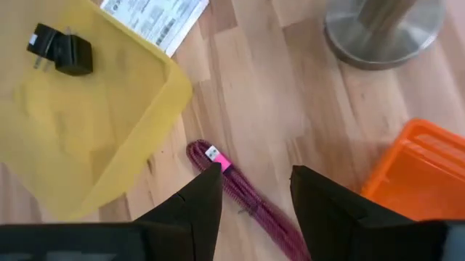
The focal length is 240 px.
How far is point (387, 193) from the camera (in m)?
0.22
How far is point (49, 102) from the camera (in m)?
0.32
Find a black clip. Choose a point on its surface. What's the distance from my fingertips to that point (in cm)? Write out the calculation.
Where the fingertips would meet: at (260, 172), depth ≈ 10.9 cm
Black clip: at (62, 49), depth ≈ 28.1 cm
Forward = object depth - fingertip depth = 28.1 - 10.9 = 17.2 cm
Right of the fingertips ≈ -22.1 cm
Down from the fingertips ≈ -11.7 cm
Straight-line distance = √(forward² + right² + down²) = √(17.2² + (-22.1)² + (-11.7)²) = 30.4 cm
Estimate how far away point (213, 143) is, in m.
0.26
